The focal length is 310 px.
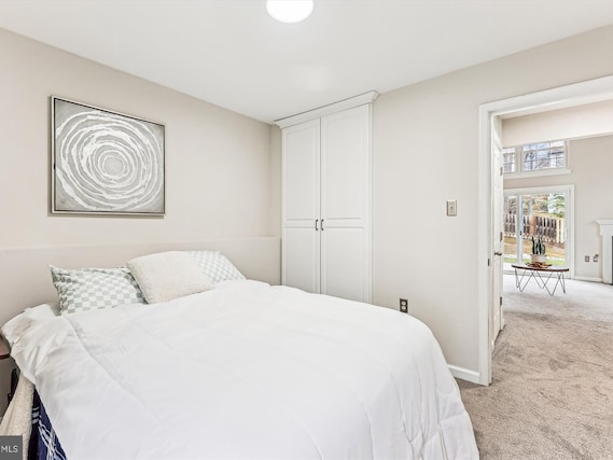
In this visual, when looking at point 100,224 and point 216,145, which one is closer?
point 100,224

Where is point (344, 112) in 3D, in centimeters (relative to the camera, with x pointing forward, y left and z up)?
(304, -36, 113)

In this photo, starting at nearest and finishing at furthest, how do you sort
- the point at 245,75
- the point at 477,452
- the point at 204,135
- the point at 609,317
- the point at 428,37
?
the point at 477,452
the point at 428,37
the point at 245,75
the point at 204,135
the point at 609,317

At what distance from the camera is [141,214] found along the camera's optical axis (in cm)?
247

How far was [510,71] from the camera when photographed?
2270 millimetres

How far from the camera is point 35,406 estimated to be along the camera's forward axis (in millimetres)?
1372

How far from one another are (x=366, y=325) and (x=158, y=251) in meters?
1.81

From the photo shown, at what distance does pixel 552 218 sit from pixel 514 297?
10.8 ft

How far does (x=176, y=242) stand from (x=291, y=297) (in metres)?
1.24

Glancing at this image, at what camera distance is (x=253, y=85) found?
8.71ft

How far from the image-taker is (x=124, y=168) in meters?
2.35

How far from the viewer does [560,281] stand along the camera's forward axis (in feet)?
20.1

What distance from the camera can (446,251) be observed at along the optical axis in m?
2.54

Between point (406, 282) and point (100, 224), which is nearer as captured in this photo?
point (100, 224)

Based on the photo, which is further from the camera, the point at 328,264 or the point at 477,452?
the point at 328,264

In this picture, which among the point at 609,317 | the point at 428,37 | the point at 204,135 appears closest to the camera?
the point at 428,37

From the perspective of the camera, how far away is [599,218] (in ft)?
20.8

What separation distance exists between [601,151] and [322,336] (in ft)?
25.3

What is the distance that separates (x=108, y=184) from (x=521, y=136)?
435 cm

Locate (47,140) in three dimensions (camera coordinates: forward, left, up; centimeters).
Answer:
(200, 171, 59)

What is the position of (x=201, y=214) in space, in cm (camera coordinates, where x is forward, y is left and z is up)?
(295, 100, 14)

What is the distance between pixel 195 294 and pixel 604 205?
779cm

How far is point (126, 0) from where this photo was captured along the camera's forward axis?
63.6 inches
